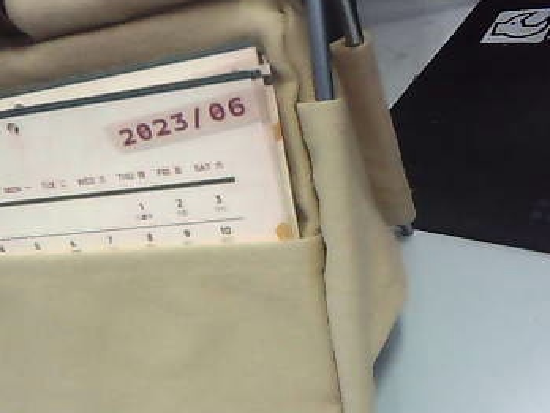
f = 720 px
Input: Which has the larger depth value, the surface at column 228, row 73 or the surface at column 516, row 157?
Output: the surface at column 516, row 157
Input: What depth would a depth sensor at the camera report for the calendar @ column 100, row 178? Use inches. No need to be exact.
Output: about 9 inches
Input: Which is the far one, the surface at column 508, row 268 or the surface at column 51, row 49?
Output: the surface at column 508, row 268
Input: Tell me the distance between the camera and the surface at column 37, row 97. Use inches. No need to be exact.
Output: about 9 inches
Input: Can you tell how far the surface at column 87, row 70 is from the camera? Use inches. No need to be exact.
Output: about 8 inches
Input: Distance between the surface at column 228, row 73 and the calendar @ column 100, row 178 please
Use inches. No need to be exact.
Output: about 2 inches
